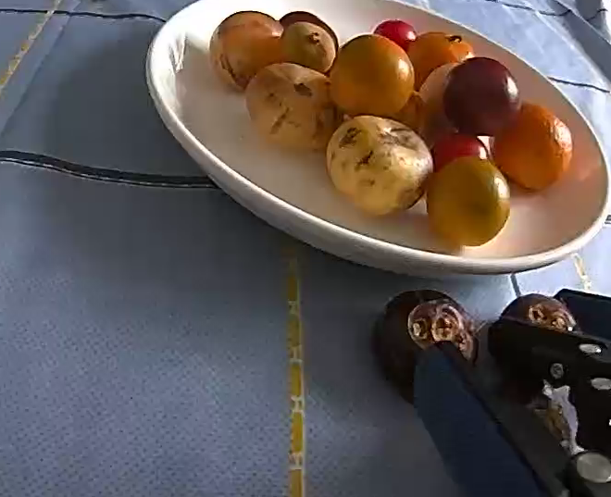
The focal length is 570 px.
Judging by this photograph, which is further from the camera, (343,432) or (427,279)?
(427,279)

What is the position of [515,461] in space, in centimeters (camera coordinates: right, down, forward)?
(3.5, 3.4, 8.3)

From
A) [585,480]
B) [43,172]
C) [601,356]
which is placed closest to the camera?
[585,480]

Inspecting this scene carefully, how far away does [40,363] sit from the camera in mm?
179

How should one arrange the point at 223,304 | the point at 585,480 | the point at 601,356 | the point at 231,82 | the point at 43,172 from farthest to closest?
the point at 231,82, the point at 43,172, the point at 223,304, the point at 601,356, the point at 585,480

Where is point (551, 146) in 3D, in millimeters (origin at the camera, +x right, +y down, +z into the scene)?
(128, -48, 271)

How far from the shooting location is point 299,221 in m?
0.202

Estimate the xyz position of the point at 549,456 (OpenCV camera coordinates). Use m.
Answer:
(0.040, 0.033, 0.081)

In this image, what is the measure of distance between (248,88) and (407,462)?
176 millimetres

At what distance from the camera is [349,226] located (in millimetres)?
245

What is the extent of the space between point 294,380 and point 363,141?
3.84 inches

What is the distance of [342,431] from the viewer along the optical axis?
0.190 m

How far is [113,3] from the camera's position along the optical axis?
36.9 cm

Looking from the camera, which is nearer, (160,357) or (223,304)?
(160,357)

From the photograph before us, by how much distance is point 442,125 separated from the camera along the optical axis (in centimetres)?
27.3

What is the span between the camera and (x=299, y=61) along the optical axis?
0.890 ft

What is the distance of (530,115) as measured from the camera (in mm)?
273

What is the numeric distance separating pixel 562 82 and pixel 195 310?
0.383 metres

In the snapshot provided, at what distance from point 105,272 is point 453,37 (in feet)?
0.797

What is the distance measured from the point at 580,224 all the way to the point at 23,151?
26.9 centimetres

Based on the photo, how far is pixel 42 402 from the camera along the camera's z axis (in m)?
0.169

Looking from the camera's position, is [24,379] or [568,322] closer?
[24,379]

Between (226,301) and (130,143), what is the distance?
103 mm
